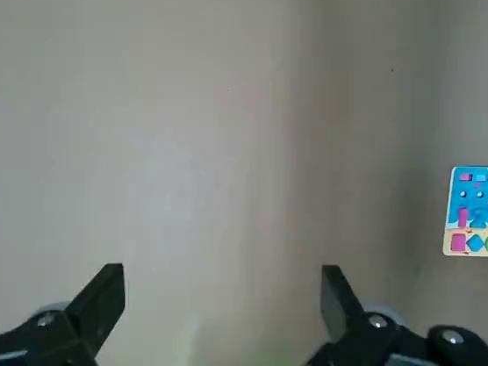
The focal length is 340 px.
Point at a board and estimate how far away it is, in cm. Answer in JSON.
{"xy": [484, 214], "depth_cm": 65.2}
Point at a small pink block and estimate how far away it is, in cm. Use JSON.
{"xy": [458, 239], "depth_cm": 65.9}
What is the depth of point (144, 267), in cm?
67.1
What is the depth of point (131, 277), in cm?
67.4
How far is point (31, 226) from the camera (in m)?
0.660
